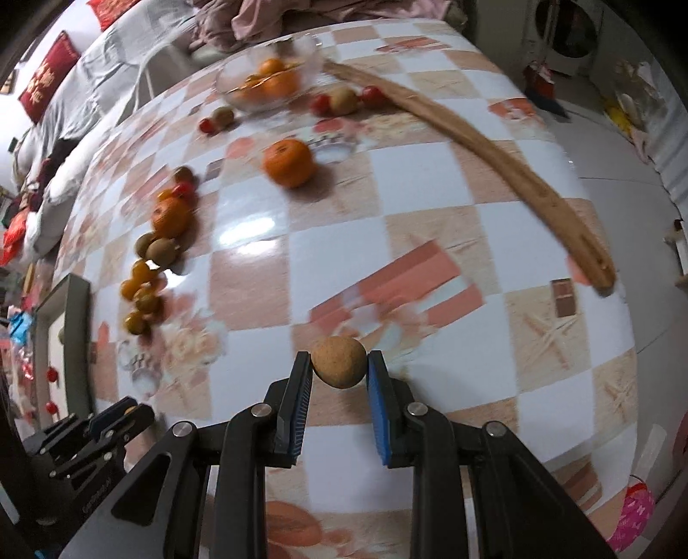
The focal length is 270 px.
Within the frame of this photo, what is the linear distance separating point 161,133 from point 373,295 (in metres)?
0.40

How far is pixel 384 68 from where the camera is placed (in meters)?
0.22

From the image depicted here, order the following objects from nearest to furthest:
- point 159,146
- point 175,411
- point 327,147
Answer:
point 175,411, point 327,147, point 159,146

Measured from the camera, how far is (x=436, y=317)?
14.4cm

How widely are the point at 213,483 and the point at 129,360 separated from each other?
0.14m

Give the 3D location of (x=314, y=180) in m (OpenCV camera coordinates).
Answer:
(-0.018, -0.085, 0.187)

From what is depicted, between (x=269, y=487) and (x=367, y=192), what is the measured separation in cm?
21.2

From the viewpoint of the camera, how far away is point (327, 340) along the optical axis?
117 millimetres

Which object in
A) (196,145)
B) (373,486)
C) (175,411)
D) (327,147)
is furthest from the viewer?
(196,145)

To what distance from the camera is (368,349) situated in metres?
0.15

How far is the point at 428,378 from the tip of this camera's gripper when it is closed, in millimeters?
52

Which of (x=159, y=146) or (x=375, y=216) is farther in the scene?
(x=159, y=146)

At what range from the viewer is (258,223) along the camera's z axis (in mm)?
186

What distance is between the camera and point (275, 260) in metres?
0.17

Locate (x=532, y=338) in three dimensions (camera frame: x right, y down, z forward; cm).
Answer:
(11.9, 2.8, 12.8)

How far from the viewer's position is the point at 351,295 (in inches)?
6.23

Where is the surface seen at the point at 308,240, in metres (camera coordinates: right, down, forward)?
(-0.019, -0.035, 0.174)

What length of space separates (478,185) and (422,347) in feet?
0.40

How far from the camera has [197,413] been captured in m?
0.16

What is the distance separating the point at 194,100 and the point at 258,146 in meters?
0.23

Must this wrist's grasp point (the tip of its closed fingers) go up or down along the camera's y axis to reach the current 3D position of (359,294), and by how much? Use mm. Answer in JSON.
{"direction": "up", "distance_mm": 36}

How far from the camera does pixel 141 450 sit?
6.26 inches

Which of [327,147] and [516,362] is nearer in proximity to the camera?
[516,362]

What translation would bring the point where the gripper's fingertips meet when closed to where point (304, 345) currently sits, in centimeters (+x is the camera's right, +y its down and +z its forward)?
(-2.1, -0.5, 2.6)

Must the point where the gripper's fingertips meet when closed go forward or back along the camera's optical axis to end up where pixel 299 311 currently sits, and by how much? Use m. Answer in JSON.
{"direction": "forward", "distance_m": 0.033}

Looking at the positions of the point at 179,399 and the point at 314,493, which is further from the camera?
the point at 179,399

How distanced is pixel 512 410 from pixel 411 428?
10.0 centimetres
